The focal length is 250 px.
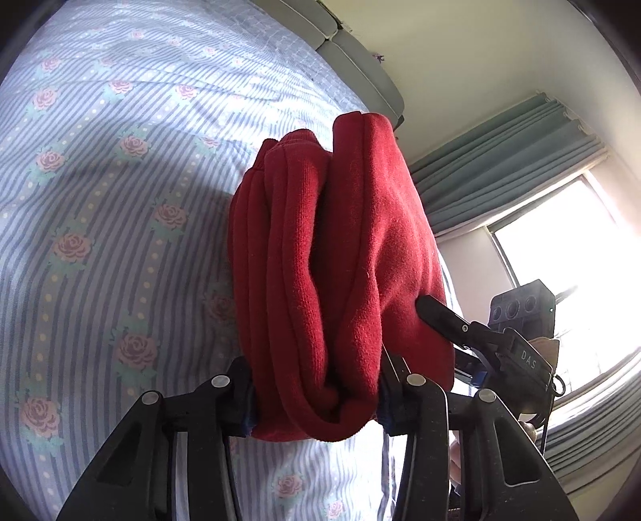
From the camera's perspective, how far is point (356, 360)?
7.7 cm

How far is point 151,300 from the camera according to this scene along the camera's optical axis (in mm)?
124

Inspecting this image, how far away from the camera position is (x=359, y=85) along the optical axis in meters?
1.353

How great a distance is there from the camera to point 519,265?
1597 millimetres

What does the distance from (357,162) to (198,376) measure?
0.485 ft

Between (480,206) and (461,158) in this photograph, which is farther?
(461,158)

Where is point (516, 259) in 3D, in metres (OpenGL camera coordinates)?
(1.741, 0.106, -1.633)

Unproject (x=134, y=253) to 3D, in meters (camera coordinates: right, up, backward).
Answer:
(-0.117, 0.012, -0.124)

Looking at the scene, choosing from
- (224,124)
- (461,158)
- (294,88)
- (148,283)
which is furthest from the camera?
(461,158)

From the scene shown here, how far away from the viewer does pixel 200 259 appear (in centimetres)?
16.0

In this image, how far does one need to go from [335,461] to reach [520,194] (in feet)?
6.994

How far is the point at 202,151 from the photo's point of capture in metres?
0.195

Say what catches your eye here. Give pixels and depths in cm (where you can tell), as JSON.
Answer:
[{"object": "grey padded headboard", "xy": [361, 68], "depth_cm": 129.3}, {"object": "bed", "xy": [100, 209]}, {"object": "bright window", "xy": [561, 249]}]

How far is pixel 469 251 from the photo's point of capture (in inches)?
66.48

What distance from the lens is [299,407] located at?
72 millimetres

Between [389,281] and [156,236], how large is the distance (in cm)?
14.9

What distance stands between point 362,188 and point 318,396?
86mm
